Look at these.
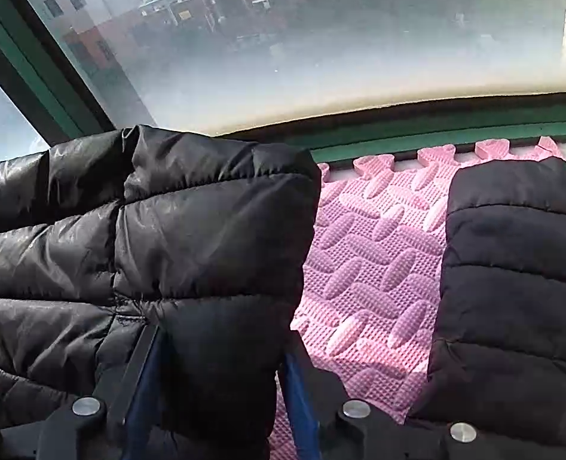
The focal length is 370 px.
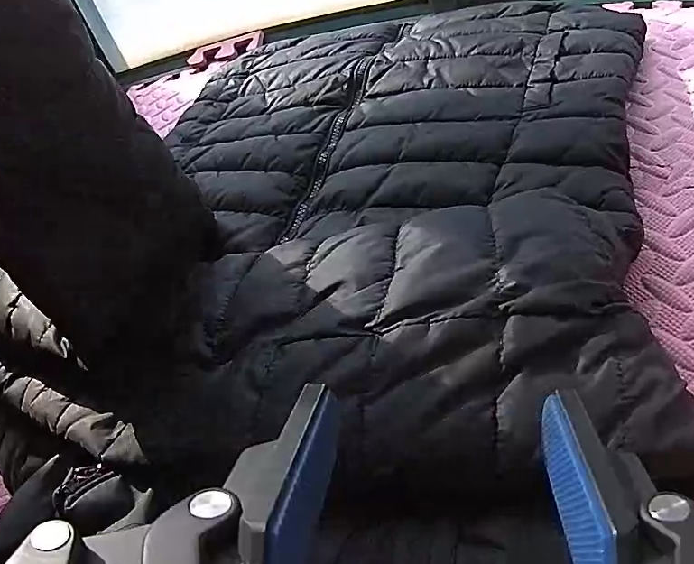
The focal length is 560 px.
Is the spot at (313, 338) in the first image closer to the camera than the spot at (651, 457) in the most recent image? Nope.
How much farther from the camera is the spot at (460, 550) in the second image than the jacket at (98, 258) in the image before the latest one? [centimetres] 3.2
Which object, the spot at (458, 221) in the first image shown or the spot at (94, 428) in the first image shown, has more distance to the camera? spot at (458, 221) in the first image shown
